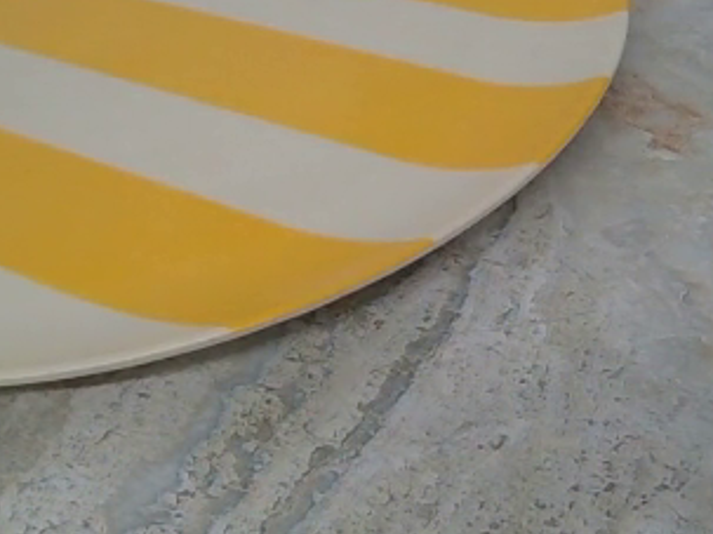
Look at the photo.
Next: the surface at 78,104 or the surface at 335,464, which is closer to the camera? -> the surface at 335,464
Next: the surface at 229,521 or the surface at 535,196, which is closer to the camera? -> the surface at 229,521
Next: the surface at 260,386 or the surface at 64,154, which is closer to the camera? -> the surface at 260,386
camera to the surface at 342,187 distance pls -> 20.4 centimetres
